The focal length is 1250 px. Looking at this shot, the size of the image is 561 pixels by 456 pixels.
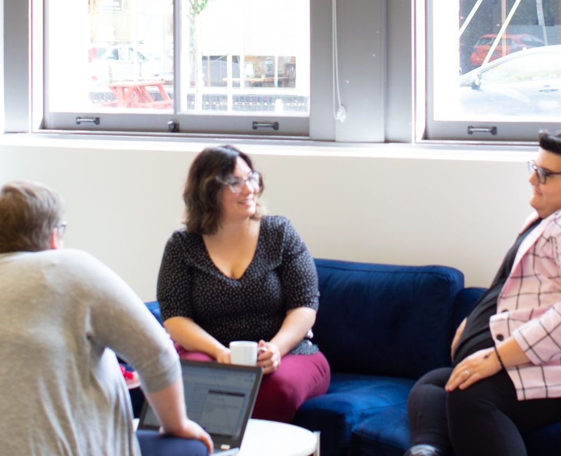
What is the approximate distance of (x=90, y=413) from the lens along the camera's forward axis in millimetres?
2911

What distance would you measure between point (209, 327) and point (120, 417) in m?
1.50

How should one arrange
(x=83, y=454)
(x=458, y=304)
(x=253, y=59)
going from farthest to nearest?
(x=253, y=59) > (x=458, y=304) > (x=83, y=454)

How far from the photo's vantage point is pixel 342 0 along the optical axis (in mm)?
5302

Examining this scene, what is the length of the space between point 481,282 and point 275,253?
34.3 inches

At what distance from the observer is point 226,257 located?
4482 millimetres

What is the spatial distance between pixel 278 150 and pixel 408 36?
723 millimetres

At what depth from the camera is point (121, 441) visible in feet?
9.76

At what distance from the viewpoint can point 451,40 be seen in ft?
17.2

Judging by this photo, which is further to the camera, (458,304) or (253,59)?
(253,59)

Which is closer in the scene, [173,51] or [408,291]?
[408,291]

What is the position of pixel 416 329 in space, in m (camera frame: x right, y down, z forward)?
(0.50, 0.37, 4.57)

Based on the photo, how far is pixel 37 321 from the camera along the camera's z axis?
2.86 metres

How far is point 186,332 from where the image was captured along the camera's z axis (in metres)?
4.36

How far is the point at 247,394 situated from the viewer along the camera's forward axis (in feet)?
11.5

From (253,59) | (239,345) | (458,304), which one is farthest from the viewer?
(253,59)

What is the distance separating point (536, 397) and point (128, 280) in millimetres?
2312

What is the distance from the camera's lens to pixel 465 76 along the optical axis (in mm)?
5227

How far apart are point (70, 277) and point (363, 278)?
2003 millimetres

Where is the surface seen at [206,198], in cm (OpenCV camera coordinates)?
(-26, -10, 444)

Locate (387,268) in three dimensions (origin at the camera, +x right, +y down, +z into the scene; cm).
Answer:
(41, 16, 476)

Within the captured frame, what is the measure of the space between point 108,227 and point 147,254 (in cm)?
23

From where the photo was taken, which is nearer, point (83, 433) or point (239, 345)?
point (83, 433)
